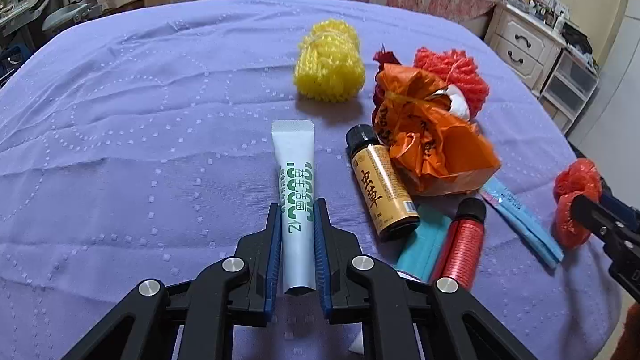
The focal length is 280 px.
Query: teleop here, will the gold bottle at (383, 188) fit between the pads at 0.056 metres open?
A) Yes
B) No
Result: A
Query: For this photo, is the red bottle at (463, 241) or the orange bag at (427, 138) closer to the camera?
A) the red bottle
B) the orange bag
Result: A
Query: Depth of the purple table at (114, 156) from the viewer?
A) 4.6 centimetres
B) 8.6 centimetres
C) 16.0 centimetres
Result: C
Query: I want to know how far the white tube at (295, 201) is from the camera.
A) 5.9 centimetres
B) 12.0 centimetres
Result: B
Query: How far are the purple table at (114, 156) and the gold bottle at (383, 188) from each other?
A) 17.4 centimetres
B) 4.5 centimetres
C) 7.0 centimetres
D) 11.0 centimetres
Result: A
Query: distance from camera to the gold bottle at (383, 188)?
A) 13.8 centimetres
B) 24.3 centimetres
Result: A
